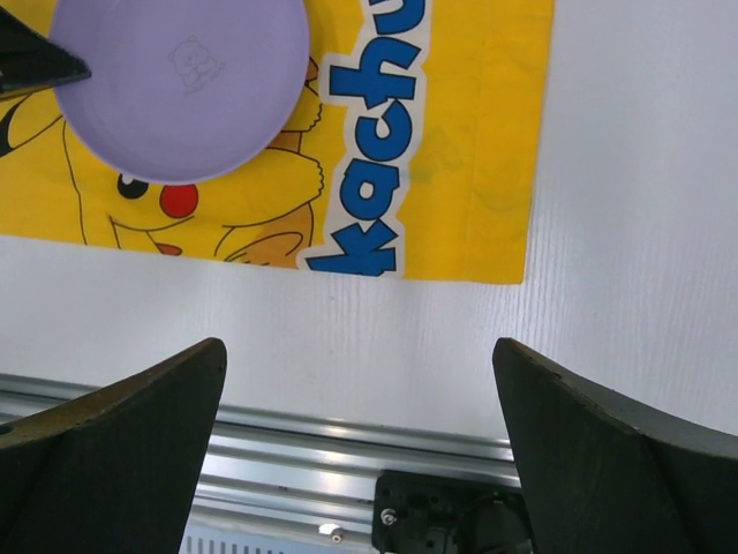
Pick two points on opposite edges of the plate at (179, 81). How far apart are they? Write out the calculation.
Real span: about 19.4 cm
Edge pixels: (55, 92), (301, 92)
Span in the image = 301 - 55 = 246 px
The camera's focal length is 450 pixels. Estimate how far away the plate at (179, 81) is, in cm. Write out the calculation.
Distance from the camera = focal length * real span / span in the image = 450 * 19.4 / 246 = 35.5 cm
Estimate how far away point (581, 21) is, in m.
0.320
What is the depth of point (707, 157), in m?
0.321
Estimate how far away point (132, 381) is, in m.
0.103
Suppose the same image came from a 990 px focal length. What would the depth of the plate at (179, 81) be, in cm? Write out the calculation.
Distance from the camera = focal length * real span / span in the image = 990 * 19.4 / 246 = 78.1 cm
